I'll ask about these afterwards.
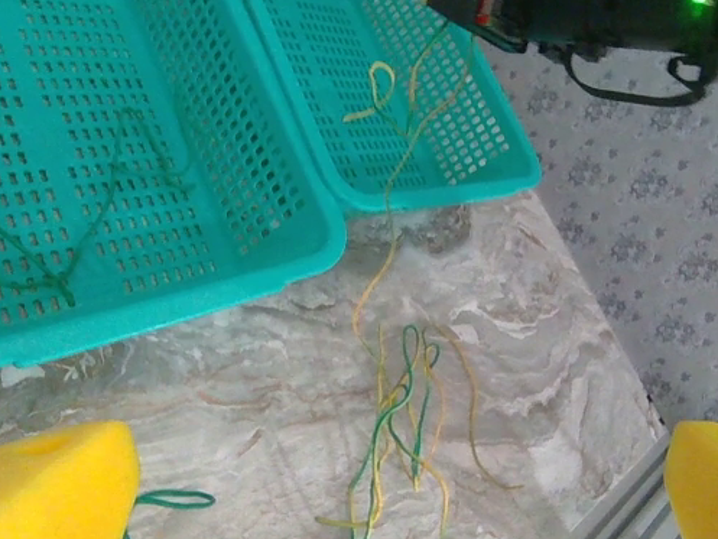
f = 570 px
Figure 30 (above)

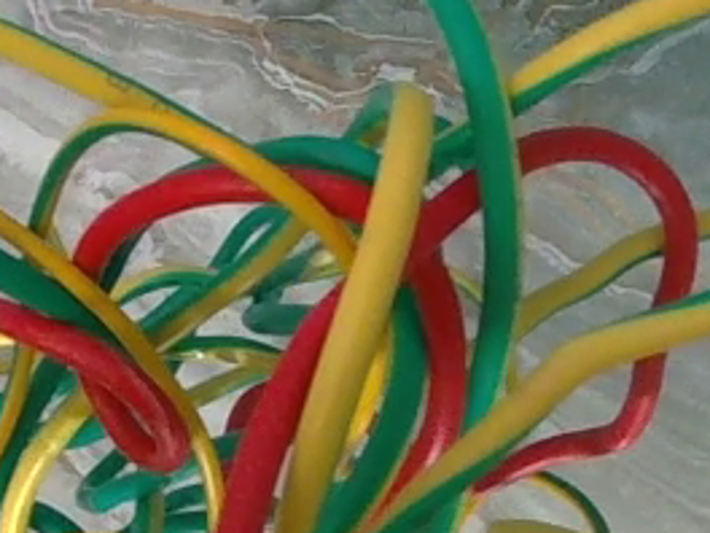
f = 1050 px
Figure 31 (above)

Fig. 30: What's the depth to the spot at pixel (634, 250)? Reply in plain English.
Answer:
From the lens, the spot at pixel (634, 250) is about 27.8 inches away.
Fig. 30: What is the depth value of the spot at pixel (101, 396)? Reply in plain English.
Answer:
The picture puts the spot at pixel (101, 396) at a depth of 14.3 inches.
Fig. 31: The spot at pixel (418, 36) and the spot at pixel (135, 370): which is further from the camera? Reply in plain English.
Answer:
Measured from the camera, the farther of the spot at pixel (418, 36) and the spot at pixel (135, 370) is the spot at pixel (418, 36).
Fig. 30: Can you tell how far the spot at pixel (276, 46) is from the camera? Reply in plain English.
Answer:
Measured from the camera, the spot at pixel (276, 46) is 16.1 inches away.
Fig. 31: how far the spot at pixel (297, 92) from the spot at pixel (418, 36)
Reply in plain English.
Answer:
The Euclidean distance from the spot at pixel (297, 92) to the spot at pixel (418, 36) measures 0.9 inches.
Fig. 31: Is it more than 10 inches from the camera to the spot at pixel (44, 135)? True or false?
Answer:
False
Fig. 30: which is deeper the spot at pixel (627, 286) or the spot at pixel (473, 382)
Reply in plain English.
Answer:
Of the two, the spot at pixel (627, 286) and the spot at pixel (473, 382), the farther is the spot at pixel (627, 286).
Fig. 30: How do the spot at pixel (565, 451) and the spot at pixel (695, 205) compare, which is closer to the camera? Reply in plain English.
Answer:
For the spot at pixel (565, 451) versus the spot at pixel (695, 205), closer to the camera is the spot at pixel (565, 451).
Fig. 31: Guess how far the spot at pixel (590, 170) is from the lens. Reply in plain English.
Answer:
Looking through the camera, the spot at pixel (590, 170) is about 6.6 inches away.
